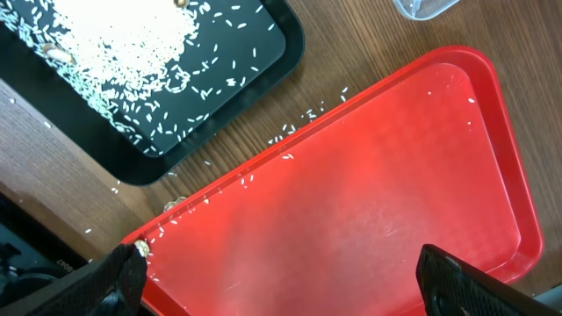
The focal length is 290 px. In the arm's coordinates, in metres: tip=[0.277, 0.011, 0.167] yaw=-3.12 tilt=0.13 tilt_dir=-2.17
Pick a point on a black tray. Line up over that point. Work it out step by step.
Black tray: at (26, 73)
Going straight down, the gripper lands at: (265, 129)
Gap right in the image ≈ -0.182 m
Gap up in the image ≈ 0.050 m
Image right, in the arm's axes = (cos(yaw), sin(yaw)) = (cos(-3.12), sin(-3.12)) = (-1.000, -0.022)
Image up, in the arm's axes = (-sin(yaw), cos(yaw)) = (0.022, -1.000)
Move = gap right * image right + gap up * image up = -0.182 * (-1.000, -0.022) + 0.050 * (0.022, -1.000) = (0.183, -0.046) m
New position = tip + move = (0.277, 0.011) + (0.183, -0.046) = (0.460, -0.035) m
Distance to move = sqrt(0.183^2 + (-0.046)^2) = 0.189 m
Lined up before moving (within 0.02 m)? 0.189 >= 0.02, so no
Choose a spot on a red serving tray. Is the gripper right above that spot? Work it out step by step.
Red serving tray: at (309, 229)
Going straight down, the gripper lands at: (265, 129)
Gap right in the image ≈ 0.046 m
Gap up in the image ≈ -0.110 m
Image right, in the arm's axes = (cos(yaw), sin(yaw)) = (cos(-3.12), sin(-3.12)) = (-1.000, -0.022)
Image up, in the arm's axes = (-sin(yaw), cos(yaw)) = (0.022, -1.000)
Move = gap right * image right + gap up * image up = 0.046 * (-1.000, -0.022) + (-0.110) * (0.022, -1.000) = (-0.048, 0.109) m
New position = tip + move = (0.277, 0.011) + (-0.048, 0.109) = (0.229, 0.120) m
Distance to move = sqrt((-0.048)^2 + 0.109^2) = 0.119 m
Lined up (within 0.02 m)? 0.119 >= 0.02, so no
